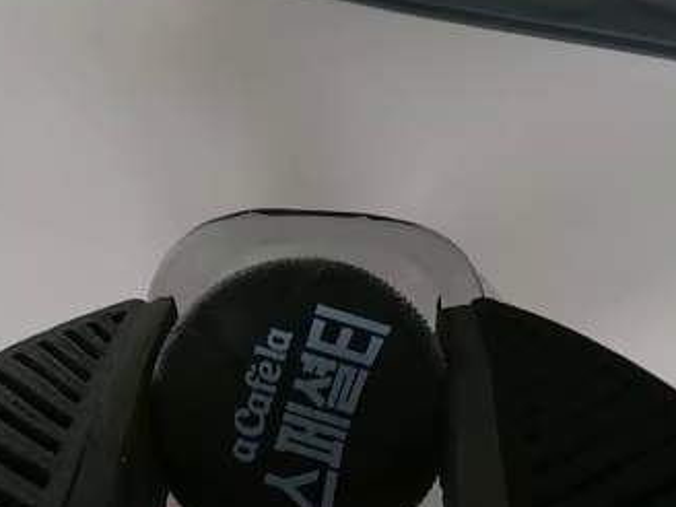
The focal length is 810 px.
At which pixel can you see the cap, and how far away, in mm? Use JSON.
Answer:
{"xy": [295, 417], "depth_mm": 97}

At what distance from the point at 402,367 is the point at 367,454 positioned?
0.011 meters

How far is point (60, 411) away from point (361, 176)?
0.803 feet

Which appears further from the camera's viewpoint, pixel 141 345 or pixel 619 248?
pixel 619 248

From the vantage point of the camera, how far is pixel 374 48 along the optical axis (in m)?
0.338

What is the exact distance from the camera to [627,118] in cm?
33.4

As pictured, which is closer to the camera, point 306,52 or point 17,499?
point 17,499

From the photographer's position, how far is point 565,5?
12.51 inches

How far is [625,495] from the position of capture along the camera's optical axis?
0.076 m

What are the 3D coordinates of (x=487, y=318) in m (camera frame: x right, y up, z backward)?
(0.020, -0.009, -0.107)

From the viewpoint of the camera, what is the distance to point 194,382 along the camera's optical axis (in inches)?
3.88

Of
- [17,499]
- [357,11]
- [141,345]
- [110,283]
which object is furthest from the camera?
[357,11]

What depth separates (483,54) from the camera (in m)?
0.339

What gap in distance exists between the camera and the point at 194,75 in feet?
1.100

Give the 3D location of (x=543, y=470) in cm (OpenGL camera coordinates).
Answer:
(2.1, -2.2, -8.0)

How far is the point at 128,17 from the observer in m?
0.340

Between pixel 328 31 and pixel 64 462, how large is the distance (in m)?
0.282

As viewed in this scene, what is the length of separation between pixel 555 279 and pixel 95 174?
0.617 feet
